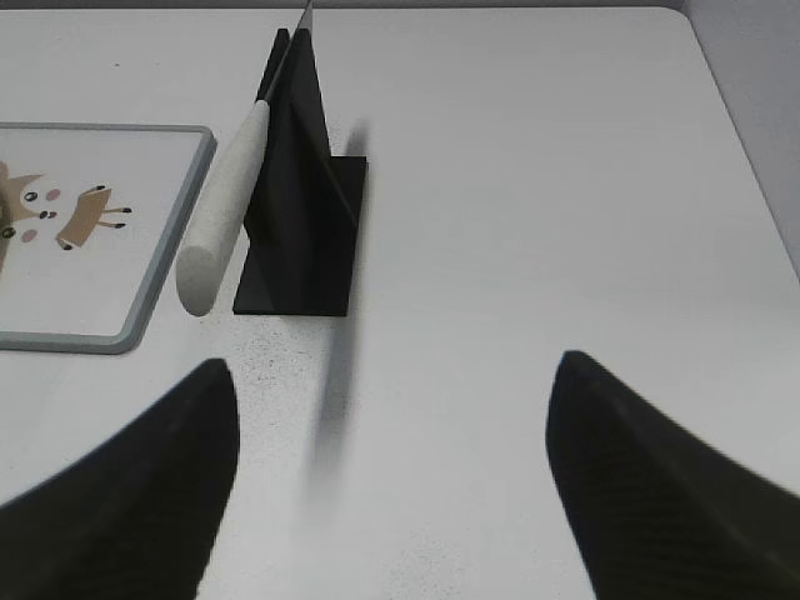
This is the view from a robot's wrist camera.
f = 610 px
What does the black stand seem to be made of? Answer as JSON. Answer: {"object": "black stand", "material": "seems to be metal or plastic"}
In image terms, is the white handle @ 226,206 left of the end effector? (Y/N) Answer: Y
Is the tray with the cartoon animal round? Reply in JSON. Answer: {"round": false, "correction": "The tray is rectangular with rounded corners."}
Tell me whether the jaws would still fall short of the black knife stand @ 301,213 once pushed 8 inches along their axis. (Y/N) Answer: Y
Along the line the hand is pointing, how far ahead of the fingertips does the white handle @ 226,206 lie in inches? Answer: 6.5
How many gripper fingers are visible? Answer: Two gripper fingers
